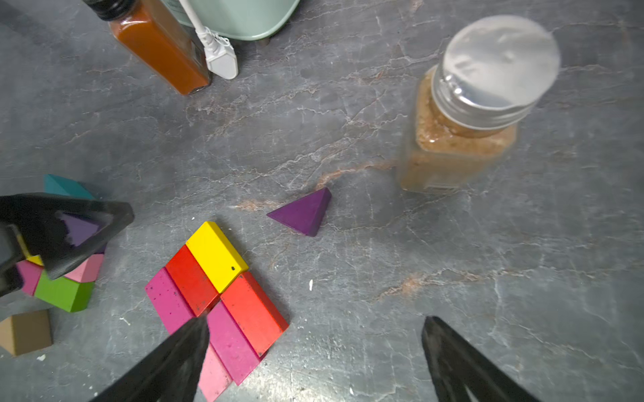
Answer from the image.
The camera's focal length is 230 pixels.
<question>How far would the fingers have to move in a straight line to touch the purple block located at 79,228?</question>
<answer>31.3 centimeters.</answer>
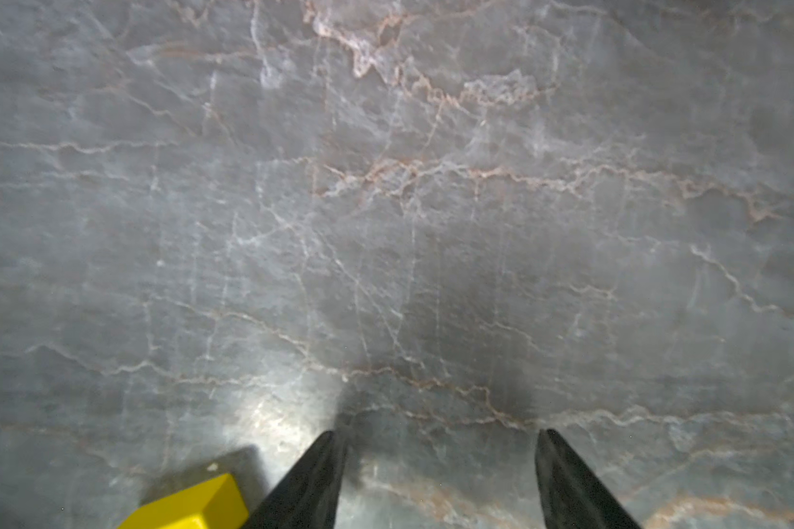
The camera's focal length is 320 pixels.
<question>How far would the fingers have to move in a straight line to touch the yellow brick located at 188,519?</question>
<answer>6.7 centimeters.</answer>
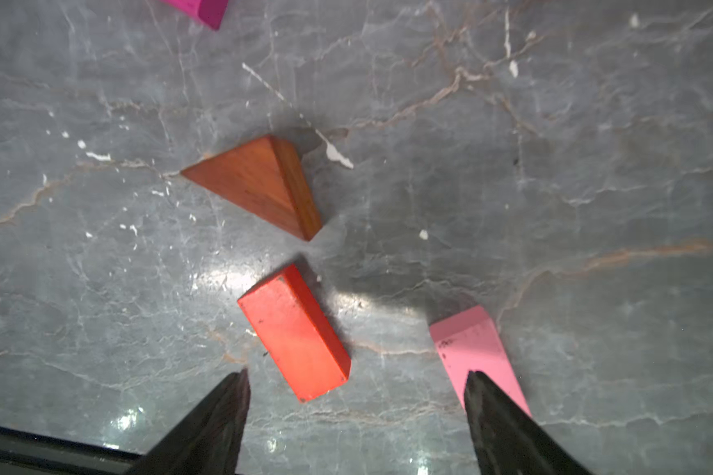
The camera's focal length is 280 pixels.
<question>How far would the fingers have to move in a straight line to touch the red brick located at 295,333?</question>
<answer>5.1 centimeters.</answer>
